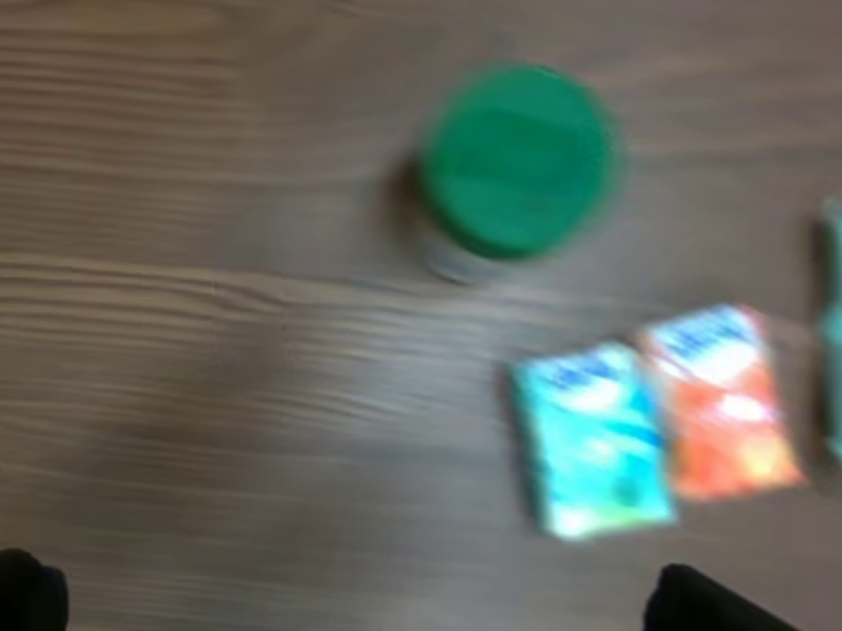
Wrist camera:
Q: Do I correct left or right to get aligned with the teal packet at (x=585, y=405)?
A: From what I can see, right.
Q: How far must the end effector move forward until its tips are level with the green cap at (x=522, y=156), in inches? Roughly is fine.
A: Roughly 7 in.
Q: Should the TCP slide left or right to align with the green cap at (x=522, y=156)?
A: My answer: right.
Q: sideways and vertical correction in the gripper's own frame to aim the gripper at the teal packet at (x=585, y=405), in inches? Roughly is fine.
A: Move 4 in right and 3 in down.
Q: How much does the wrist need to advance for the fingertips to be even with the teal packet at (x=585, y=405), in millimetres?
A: Roughly 179 mm ahead of the tips.
